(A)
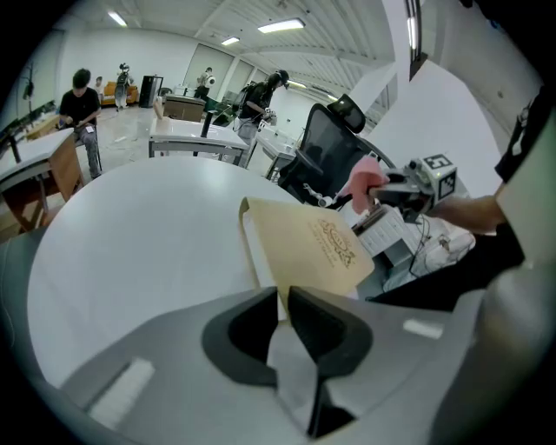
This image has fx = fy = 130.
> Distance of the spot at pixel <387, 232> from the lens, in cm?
165.5
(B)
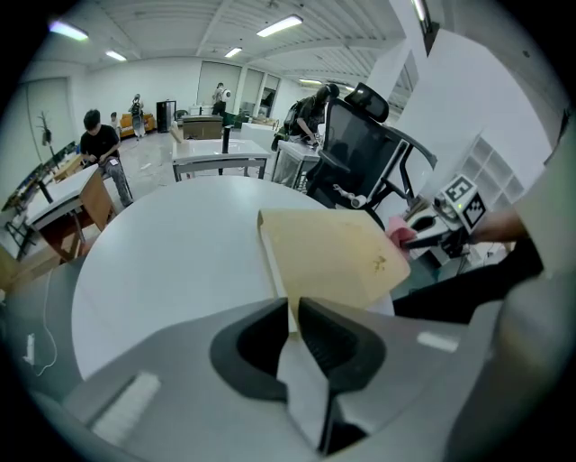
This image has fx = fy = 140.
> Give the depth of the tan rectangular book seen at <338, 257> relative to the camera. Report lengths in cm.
16.2
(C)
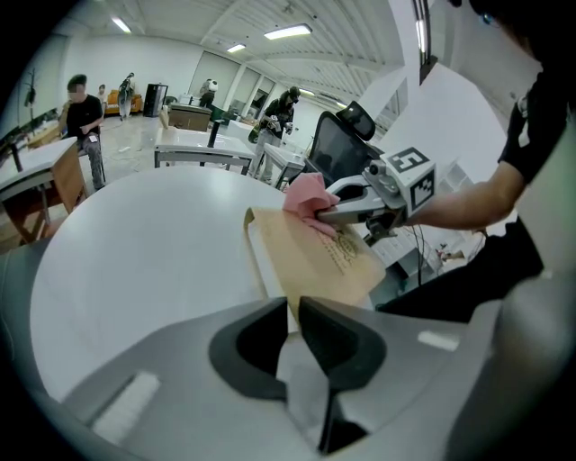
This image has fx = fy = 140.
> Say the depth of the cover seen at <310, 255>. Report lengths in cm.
15.7
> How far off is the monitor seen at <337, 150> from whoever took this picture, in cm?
95.2
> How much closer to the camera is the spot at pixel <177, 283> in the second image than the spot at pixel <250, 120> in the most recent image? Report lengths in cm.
433.6
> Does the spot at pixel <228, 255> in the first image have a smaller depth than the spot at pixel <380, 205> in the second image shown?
Yep
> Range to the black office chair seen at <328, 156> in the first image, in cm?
101.6
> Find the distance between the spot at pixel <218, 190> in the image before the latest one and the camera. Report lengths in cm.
26.5
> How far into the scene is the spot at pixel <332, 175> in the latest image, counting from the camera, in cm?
106.7
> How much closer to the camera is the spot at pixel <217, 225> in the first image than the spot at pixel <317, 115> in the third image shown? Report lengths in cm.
400.0
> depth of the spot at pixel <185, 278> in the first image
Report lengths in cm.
11.8
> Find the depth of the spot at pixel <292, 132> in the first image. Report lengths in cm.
453.0
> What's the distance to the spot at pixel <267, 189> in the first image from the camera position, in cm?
31.0
